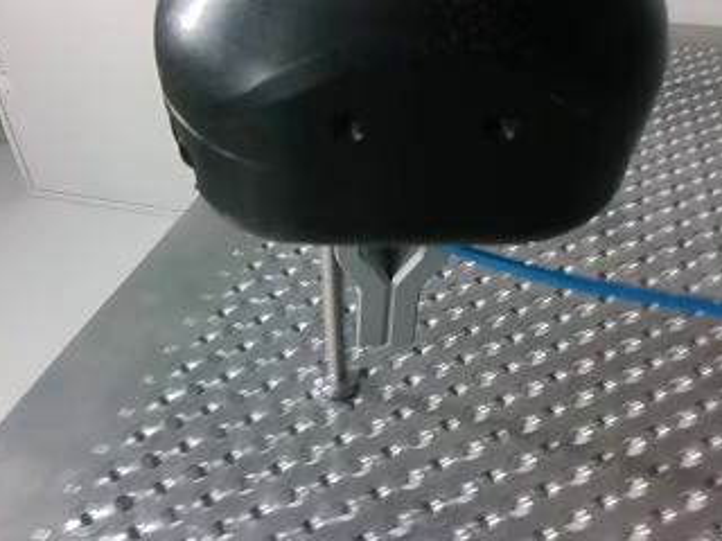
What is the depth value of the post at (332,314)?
Maybe 272 mm.
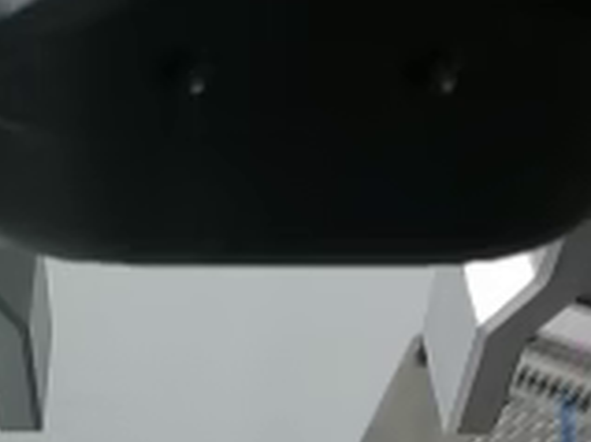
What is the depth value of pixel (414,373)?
Maybe 760 mm.
